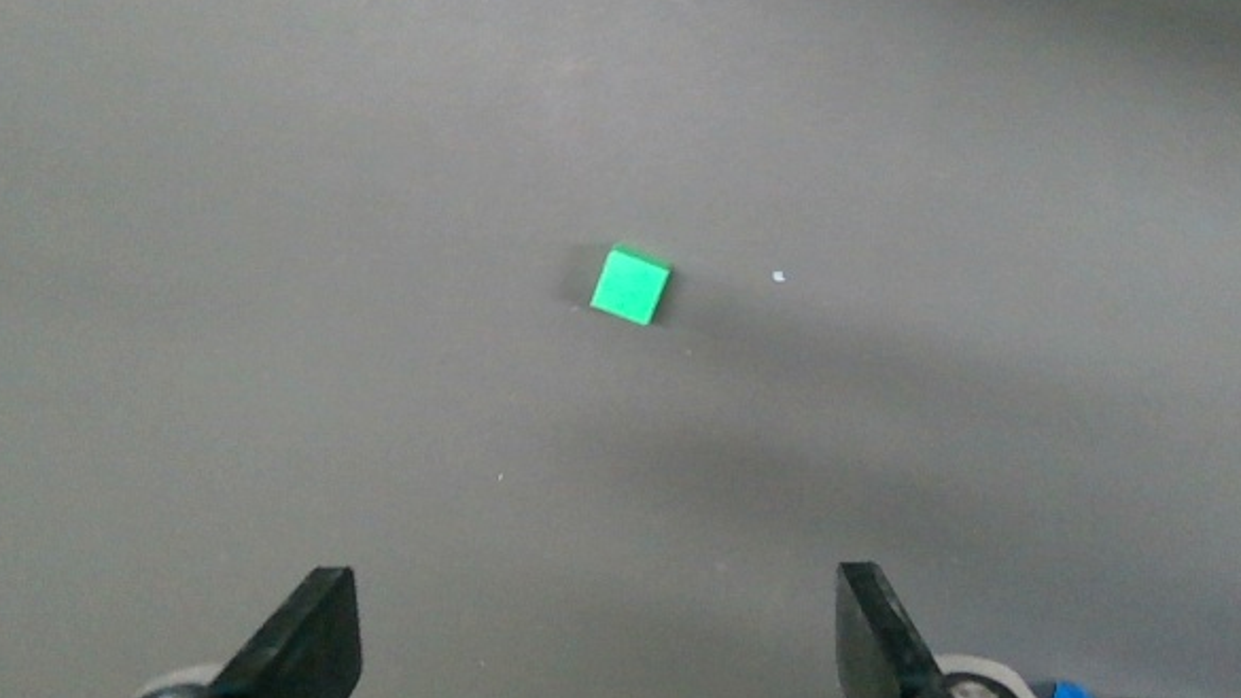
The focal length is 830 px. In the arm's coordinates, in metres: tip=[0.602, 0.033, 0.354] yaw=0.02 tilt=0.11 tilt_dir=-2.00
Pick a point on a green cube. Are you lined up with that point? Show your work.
Green cube: pixel (633, 278)
Spot straight below the gripper: (663, 299)
Offset right in the image ≈ -0.017 m
Offset up in the image ≈ 0.015 m
Image right, in the arm's axes = (cos(yaw), sin(yaw)) = (cos(0.02), sin(0.02)) = (1.000, 0.020)
Image up, in the arm's axes = (-sin(yaw), cos(yaw)) = (-0.020, 1.000)
Move = offset right × image right + offset up × image up = -0.017 × (1.000, 0.020) + 0.015 × (-0.020, 1.000) = (-0.017, 0.015) m
New position = tip + move = (0.602, 0.033) + (-0.017, 0.015) = (0.585, 0.048) m
Length of the move = √((-0.017)² + 0.015²) = 0.023 m
Lined up (within 0.02 m)? 0.023 ≥ 0.02, so no
